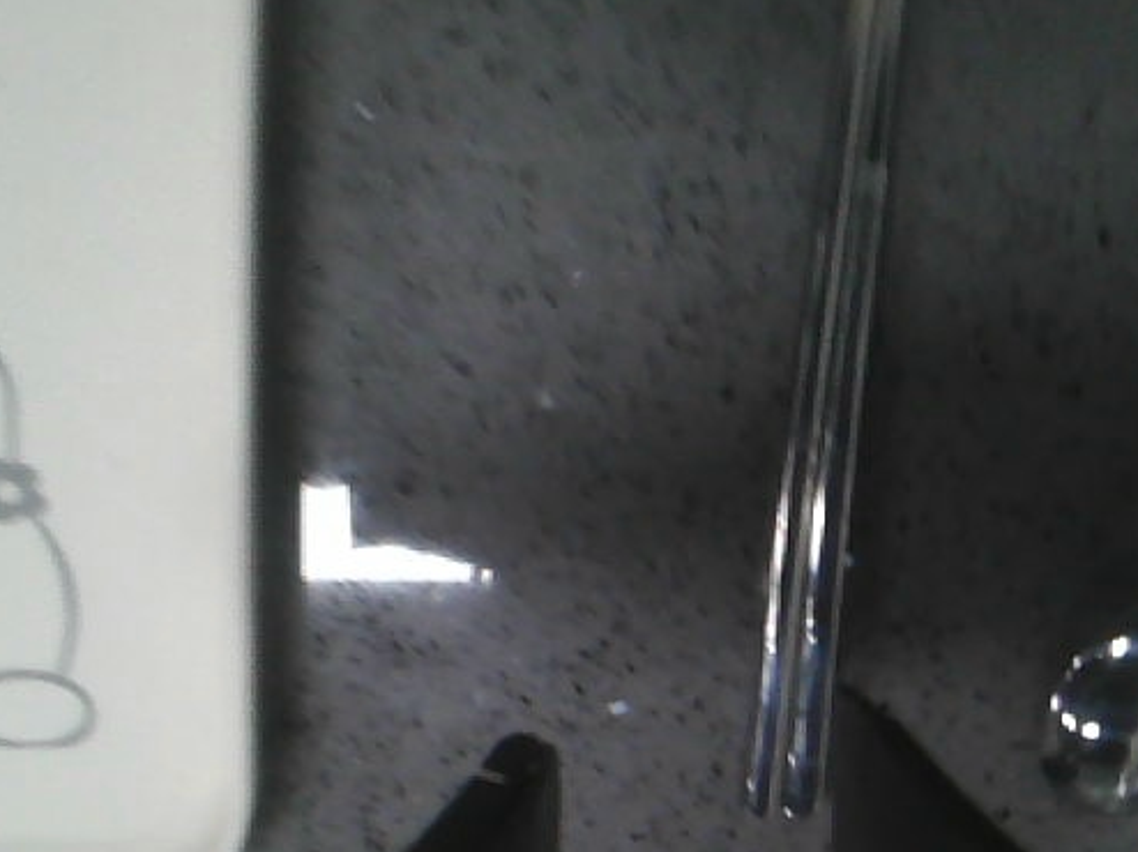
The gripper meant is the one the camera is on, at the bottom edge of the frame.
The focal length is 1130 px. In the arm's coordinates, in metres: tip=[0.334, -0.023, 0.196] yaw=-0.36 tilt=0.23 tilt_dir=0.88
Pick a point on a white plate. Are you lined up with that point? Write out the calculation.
White plate: at (102, 93)
Going straight down, the gripper lands at: (669, 627)
Offset right in the image ≈ -0.083 m
Offset up in the image ≈ 0.087 m
Image right, in the arm's axes = (cos(yaw), sin(yaw)) = (cos(-0.36), sin(-0.36)) = (0.936, -0.352)
Image up, in the arm's axes = (-sin(yaw), cos(yaw)) = (0.352, 0.936)
Move = offset right × image right + offset up × image up = -0.083 × (0.936, -0.352) + 0.087 × (0.352, 0.936) = (-0.047, 0.111) m
Target = tip + move = (0.334, -0.023) + (-0.047, 0.111) = (0.287, 0.088) m
Distance to move = √((-0.047)² + 0.111²) = 0.121 m
Lined up (within 0.02 m)? 0.121 ≥ 0.02, so no
